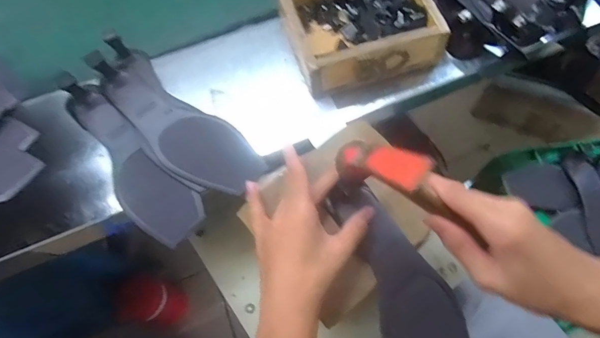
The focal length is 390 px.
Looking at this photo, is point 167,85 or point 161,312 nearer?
point 167,85

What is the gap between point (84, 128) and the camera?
1.709ft

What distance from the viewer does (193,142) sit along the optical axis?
0.488m

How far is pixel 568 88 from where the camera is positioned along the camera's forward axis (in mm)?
1040

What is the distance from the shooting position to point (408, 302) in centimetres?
37.2

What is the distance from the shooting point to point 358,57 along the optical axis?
46.2 cm

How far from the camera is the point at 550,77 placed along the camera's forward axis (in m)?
1.047

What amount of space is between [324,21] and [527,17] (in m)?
0.265

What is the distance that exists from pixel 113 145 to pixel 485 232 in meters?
0.429

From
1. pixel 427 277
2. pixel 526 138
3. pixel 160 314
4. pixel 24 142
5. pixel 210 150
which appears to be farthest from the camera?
pixel 526 138

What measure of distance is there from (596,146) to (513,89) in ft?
1.941

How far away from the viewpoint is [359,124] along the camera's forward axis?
0.452 metres

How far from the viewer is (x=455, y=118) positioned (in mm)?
1392

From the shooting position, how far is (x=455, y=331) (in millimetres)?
364

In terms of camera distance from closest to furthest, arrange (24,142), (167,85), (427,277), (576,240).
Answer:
(427,277), (24,142), (167,85), (576,240)

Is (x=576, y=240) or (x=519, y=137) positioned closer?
(x=576, y=240)

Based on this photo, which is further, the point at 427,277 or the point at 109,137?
the point at 109,137

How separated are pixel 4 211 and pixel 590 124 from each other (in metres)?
1.355

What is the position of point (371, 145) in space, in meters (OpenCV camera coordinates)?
(0.083, -0.027, 0.448)

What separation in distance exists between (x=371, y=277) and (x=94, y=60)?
1.326 ft

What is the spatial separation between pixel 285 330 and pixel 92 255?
0.788 meters

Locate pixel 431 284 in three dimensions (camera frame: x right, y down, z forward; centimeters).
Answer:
(12.9, 11.3, 37.4)

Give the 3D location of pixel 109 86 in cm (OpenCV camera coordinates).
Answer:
(-23.7, -10.4, 53.2)
